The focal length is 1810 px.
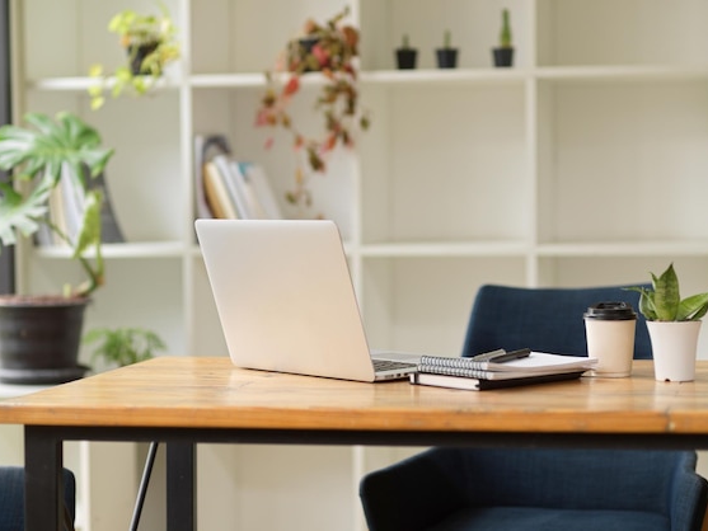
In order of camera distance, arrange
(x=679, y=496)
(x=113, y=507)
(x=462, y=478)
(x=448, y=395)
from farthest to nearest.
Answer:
(x=113, y=507) → (x=462, y=478) → (x=679, y=496) → (x=448, y=395)

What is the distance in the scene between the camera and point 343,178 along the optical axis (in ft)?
19.6

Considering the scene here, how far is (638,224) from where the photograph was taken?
18.8ft

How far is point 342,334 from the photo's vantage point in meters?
2.97

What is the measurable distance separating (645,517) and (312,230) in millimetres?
1138

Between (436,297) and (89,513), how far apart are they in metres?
1.43

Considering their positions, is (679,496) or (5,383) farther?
(5,383)

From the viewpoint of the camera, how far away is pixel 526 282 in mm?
5462

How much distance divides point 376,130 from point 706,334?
1202 millimetres

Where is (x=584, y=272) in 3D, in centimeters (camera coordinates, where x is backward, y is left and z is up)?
(-580, -74, -2)

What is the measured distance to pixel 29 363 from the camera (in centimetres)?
533

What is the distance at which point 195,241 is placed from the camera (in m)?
5.56

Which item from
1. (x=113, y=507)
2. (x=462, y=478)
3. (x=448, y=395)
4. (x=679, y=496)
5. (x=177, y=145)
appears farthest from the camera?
(x=177, y=145)

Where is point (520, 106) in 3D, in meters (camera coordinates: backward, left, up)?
(-5.83, -0.54, 0.51)

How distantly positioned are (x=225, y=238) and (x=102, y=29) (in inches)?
124

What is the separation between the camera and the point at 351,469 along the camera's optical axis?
6.04m

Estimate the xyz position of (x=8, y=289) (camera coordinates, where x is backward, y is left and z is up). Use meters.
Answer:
(-5.67, 1.08, -0.07)

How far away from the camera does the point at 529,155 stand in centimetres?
528

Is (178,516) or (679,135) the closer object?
(178,516)

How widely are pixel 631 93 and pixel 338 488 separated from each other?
5.28 feet

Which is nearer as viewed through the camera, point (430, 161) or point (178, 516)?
point (178, 516)

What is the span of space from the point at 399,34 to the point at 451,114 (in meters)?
0.31

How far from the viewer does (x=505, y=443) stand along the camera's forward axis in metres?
2.53
